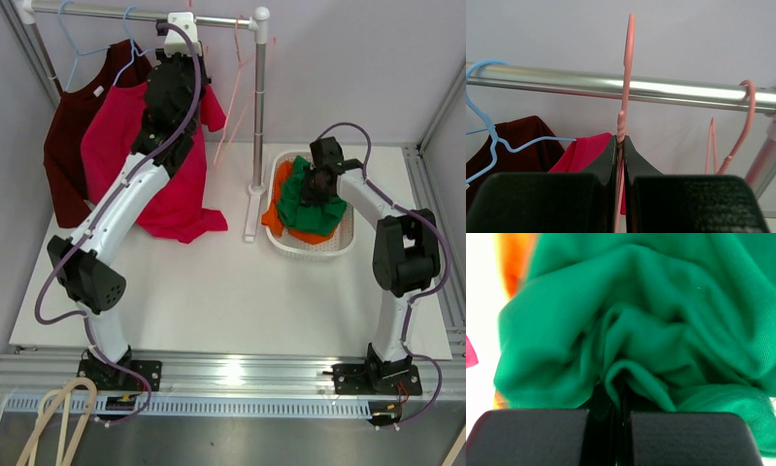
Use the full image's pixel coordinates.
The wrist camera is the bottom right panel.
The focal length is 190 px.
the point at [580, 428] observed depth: 3 centimetres
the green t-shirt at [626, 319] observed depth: 11 centimetres
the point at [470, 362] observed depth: 26 centimetres
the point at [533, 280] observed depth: 12 centimetres
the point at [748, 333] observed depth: 10 centimetres
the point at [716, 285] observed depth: 11 centimetres
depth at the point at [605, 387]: 10 centimetres
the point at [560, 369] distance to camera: 12 centimetres
